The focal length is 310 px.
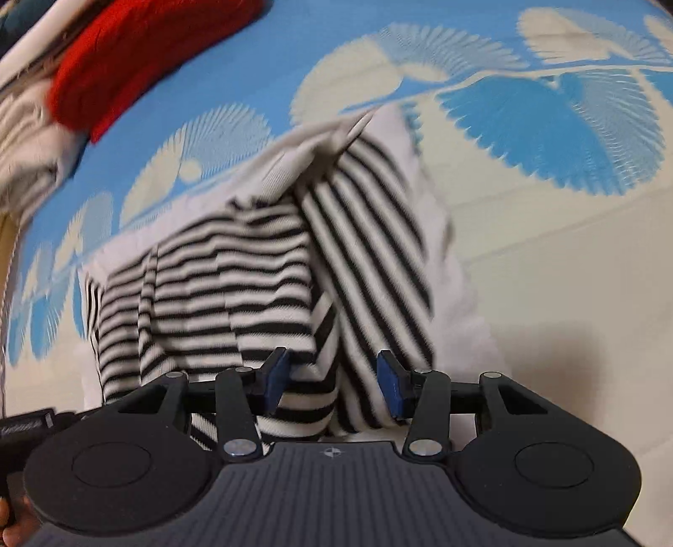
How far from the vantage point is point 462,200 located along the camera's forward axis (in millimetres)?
212

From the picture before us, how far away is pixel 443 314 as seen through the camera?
0.606ft

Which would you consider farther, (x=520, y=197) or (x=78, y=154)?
(x=78, y=154)

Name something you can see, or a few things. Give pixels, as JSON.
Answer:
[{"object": "whitish fluffy cloth", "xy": [21, 148]}]

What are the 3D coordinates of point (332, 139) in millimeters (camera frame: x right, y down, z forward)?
(-2, -121, 246)

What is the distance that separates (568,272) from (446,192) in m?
0.11

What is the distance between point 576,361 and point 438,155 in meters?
0.18

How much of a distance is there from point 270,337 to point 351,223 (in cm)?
10.1

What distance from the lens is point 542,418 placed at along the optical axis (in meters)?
0.06

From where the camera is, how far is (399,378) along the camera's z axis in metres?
0.10

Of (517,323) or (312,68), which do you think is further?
(312,68)

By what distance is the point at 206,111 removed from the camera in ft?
1.26

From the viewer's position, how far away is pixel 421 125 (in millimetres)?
245

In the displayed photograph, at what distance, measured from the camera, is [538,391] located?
6.15 inches

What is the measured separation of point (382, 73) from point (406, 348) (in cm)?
28.3

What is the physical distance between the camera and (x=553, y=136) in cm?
19.7

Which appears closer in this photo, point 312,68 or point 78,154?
point 312,68

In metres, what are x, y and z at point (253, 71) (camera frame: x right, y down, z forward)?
(-0.120, -0.314, 0.377)
